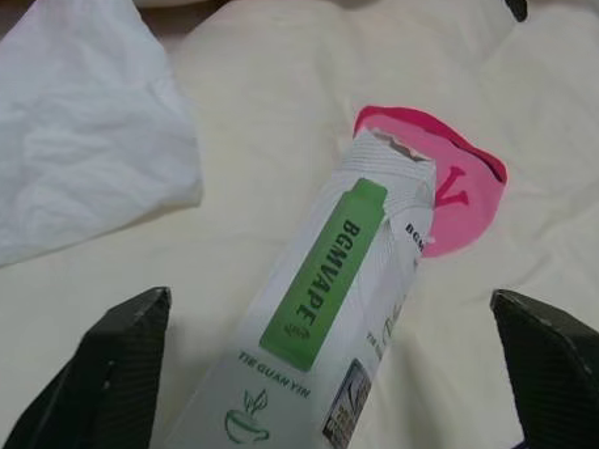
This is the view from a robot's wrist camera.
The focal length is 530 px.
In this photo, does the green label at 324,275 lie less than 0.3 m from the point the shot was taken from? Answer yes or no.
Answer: Yes
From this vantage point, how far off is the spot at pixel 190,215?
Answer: I'd estimate 17.1 cm.
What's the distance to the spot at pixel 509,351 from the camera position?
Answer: It's 10.1 cm away.
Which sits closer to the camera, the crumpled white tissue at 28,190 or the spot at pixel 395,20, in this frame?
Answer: It looks like the crumpled white tissue at 28,190 is nearer.
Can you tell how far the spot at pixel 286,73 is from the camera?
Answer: Its depth is about 21.7 cm.
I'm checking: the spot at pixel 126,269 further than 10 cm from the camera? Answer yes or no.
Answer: Yes
